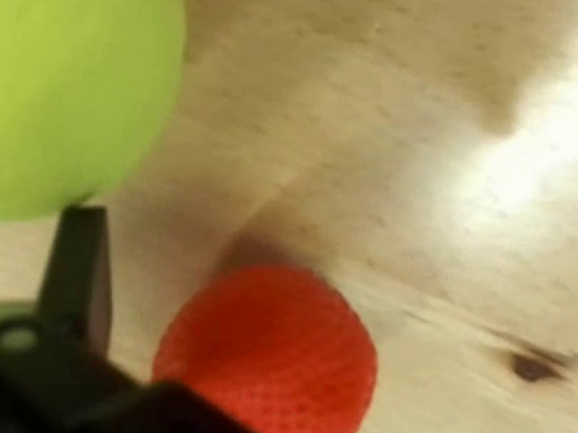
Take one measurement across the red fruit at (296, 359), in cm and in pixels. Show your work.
True size ≈ 4.1 cm
Edge pixels: (189, 299), (372, 402)
Apparent size = √((372 - 189)² + (402 - 299)²) = 210 px
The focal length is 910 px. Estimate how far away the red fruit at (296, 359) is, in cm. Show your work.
Distance from the camera = focal length × true size / apparent size = 910 × 4.1 / 210 = 17.8 cm
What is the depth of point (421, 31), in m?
0.176
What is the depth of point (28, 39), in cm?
12.5
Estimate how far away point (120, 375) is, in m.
0.103
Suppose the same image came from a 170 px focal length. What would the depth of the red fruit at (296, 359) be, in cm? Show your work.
Distance from the camera = focal length × true size / apparent size = 170 × 4.1 / 210 = 3.3 cm
